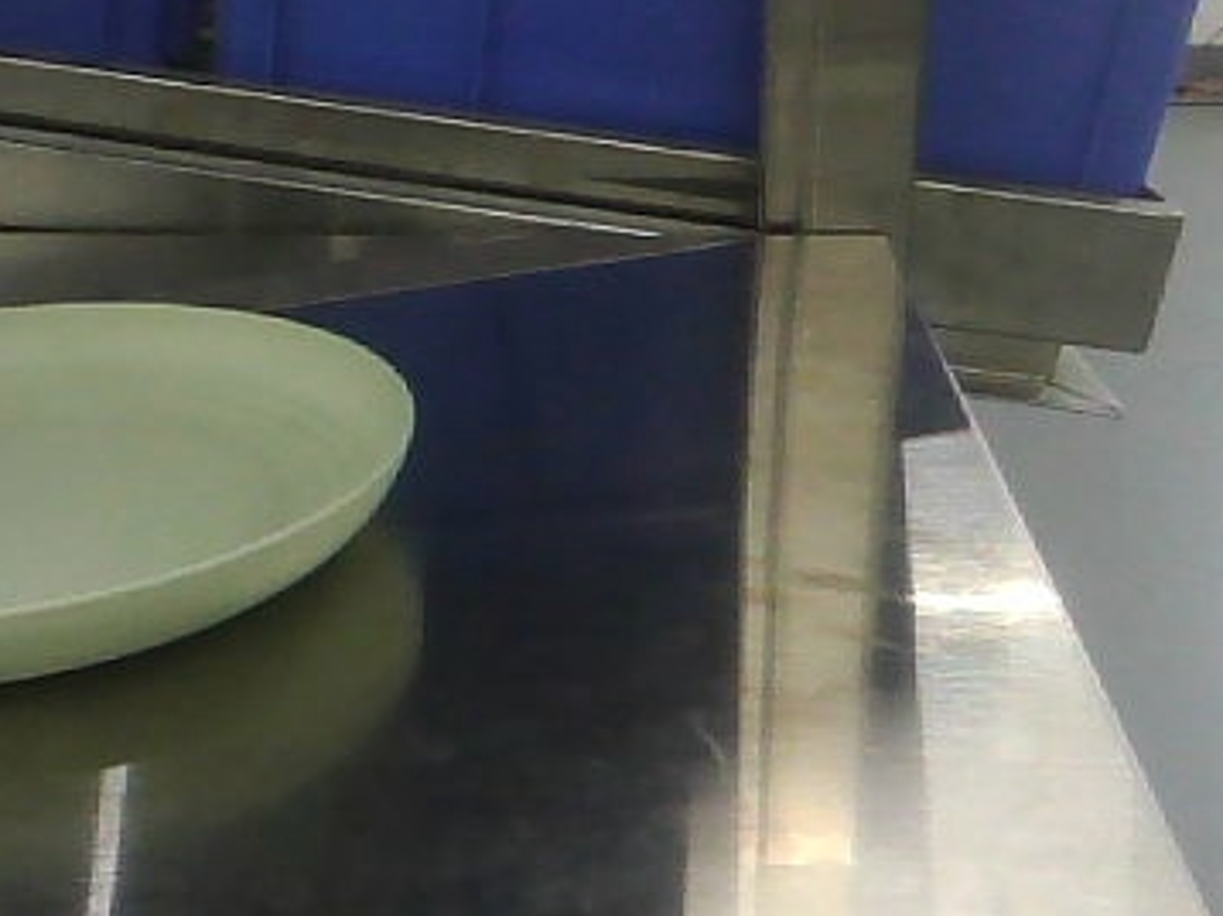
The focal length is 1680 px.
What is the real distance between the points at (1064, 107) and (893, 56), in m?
0.133
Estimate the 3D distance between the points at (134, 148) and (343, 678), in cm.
44.8
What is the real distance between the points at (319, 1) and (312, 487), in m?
0.405
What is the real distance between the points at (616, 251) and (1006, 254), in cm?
18.1
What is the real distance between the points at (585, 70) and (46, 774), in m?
0.523
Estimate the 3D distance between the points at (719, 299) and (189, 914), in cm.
57.7
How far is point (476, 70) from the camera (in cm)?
80.0
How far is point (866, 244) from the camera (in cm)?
73.0
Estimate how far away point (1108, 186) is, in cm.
80.6
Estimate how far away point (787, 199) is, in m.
0.734
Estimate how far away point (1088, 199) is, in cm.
79.4
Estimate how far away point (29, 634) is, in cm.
34.8
